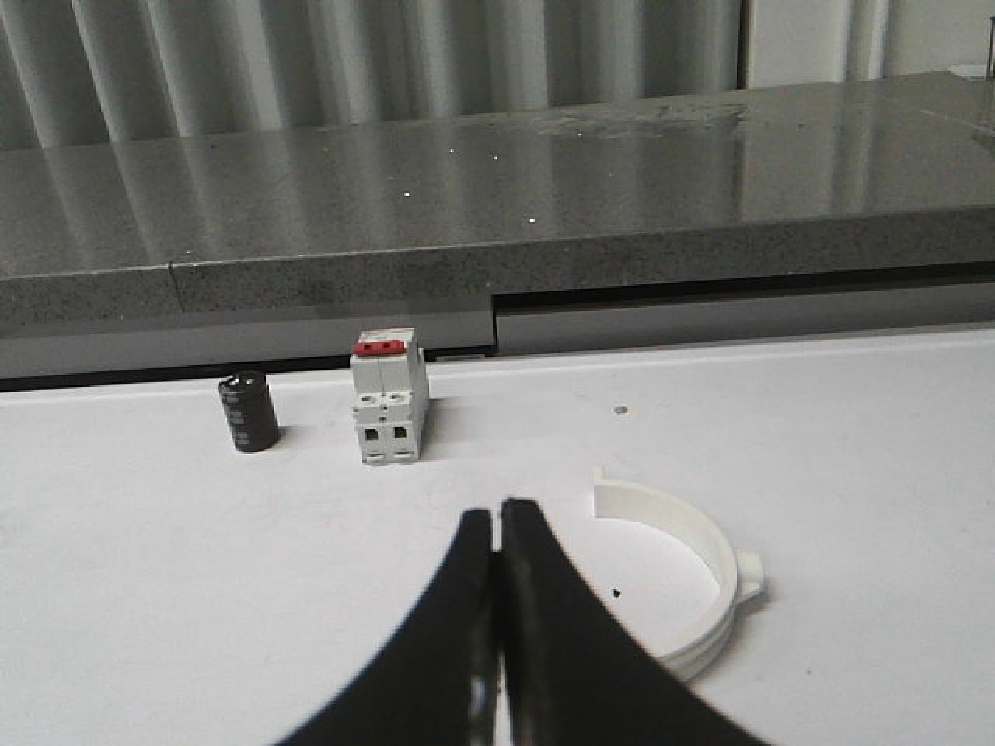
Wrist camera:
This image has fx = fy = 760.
> if the hand moves 0.2 m straight ahead, does it still fall short of the cylinder
Return a boolean.
True
> what sideways move puts the gripper in line with the cylinder? Roughly is fine. Tell me briefly.
It's 0.16 m to the left.
> Along the direction of approach, how far does the breaker lie ahead of the tips? Roughly is fine. Tell me briefly.
The breaker is 0.34 m ahead.
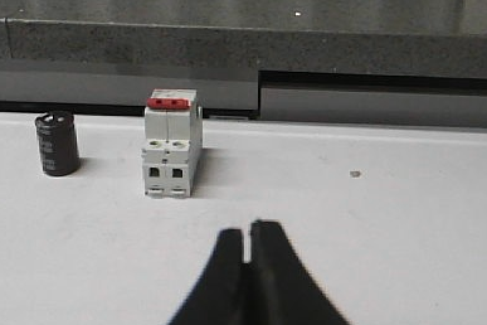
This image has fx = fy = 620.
> if the hand moves 0.22 m straight ahead, does it still fall short of the breaker at pixel (174,115)
Return a boolean.
True
> what sideways move puts the gripper in line with the breaker at pixel (174,115)? Roughly is fine. Tell me briefly.
It's 0.06 m to the left.
> Along the direction of approach, how far does the cylinder lie ahead of the tips? Roughly is fine. Tell me briefly.
The cylinder is 0.35 m ahead.
